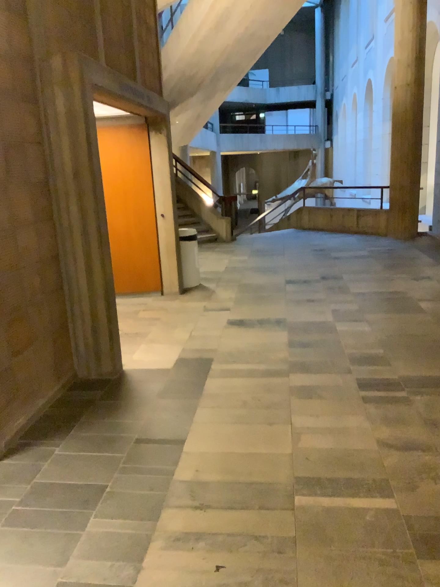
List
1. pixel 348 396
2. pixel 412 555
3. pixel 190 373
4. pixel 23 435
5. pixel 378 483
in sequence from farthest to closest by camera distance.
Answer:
pixel 190 373
pixel 348 396
pixel 23 435
pixel 378 483
pixel 412 555

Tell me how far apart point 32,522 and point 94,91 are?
2.93 m

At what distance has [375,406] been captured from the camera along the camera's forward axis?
3025 millimetres

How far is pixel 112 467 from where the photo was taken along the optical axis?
2543 millimetres

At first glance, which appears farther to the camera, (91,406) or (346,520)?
(91,406)

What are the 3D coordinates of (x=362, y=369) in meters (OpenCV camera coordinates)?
(1.05, 0.60, 3.58)

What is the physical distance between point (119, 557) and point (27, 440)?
3.70 feet

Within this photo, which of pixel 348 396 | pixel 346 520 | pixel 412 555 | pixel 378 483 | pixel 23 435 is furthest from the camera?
pixel 348 396

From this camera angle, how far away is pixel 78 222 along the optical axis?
3412 mm

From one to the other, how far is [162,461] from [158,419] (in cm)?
45

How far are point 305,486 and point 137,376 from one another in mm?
1715

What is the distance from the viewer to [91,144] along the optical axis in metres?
3.32

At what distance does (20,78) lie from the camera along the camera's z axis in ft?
9.93

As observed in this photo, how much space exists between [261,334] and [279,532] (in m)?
2.44

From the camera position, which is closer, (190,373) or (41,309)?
(41,309)

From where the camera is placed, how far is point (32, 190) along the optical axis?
3.11 meters

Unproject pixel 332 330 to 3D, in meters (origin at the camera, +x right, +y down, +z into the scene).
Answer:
(1.03, 0.39, 4.45)

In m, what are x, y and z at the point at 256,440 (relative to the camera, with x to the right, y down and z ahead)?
(0.21, 0.86, 2.74)

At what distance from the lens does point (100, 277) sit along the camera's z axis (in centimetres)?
356

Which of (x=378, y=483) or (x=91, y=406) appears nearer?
(x=378, y=483)

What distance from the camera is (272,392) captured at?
10.9 ft

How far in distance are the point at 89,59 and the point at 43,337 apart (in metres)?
1.97

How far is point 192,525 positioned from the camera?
2.11m
